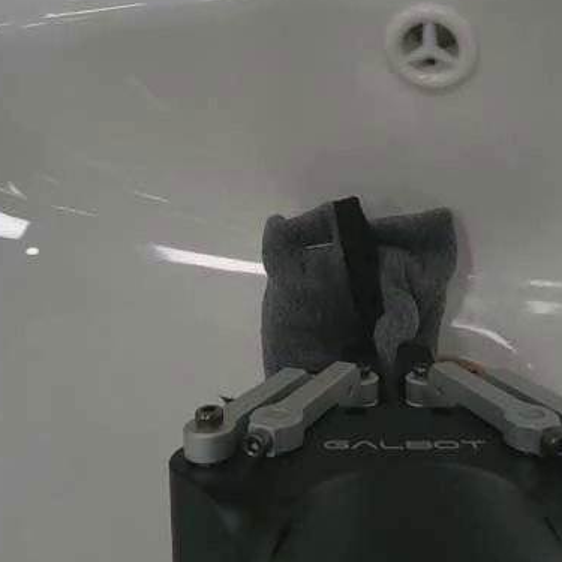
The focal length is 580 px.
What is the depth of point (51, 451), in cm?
24.1
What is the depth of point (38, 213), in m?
0.26
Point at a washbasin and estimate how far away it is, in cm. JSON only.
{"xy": [108, 98], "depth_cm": 23.2}
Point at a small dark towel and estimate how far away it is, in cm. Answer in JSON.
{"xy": [370, 313], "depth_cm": 18.3}
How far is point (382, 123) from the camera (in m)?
0.20
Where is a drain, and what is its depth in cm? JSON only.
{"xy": [430, 45], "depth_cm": 17.6}
